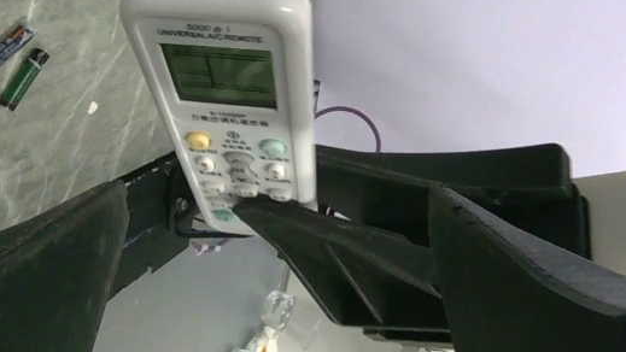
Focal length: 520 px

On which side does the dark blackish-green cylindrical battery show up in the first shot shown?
Left.
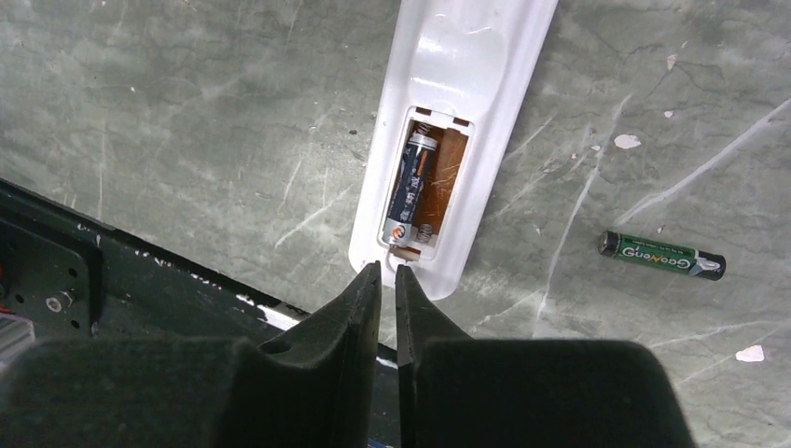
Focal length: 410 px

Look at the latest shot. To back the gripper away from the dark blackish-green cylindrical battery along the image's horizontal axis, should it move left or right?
Left.
